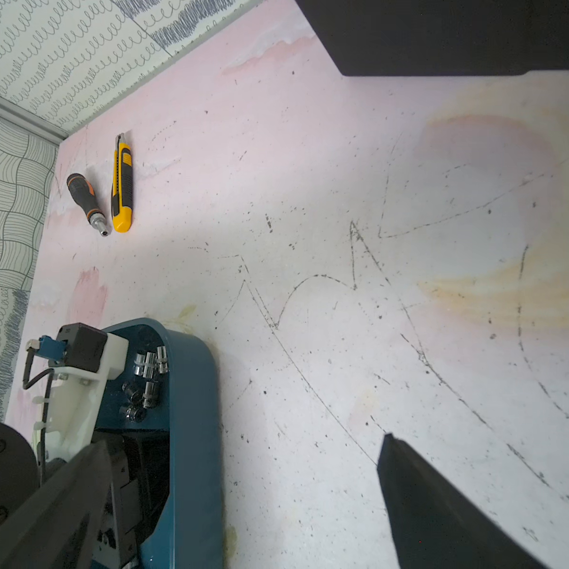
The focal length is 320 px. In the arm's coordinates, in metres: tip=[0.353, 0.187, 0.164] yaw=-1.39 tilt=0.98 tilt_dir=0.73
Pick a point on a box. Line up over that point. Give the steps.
Box: pixel (193, 393)
Where the gripper would land: (382, 425)
Gap right in the picture ≈ -0.133 m
Gap up in the picture ≈ 0.018 m
Picture right, in the arm's axes = (cos(yaw), sin(yaw)) = (cos(-1.39), sin(-1.39)) = (0.180, -0.984)
Picture up, in the arm's axes = (-sin(yaw), cos(yaw)) = (0.984, 0.180)
Move = gap right × picture right + gap up × picture up = -0.133 × (0.180, -0.984) + 0.018 × (0.984, 0.180) = (-0.006, 0.134) m
Goal = tip + move = (0.353, 0.187) + (-0.006, 0.134) = (0.347, 0.321) m
Length of the move = √((-0.006)² + 0.134²) = 0.134 m
Already lined up (within 0.02 m)? 0.134 ≥ 0.02, so no
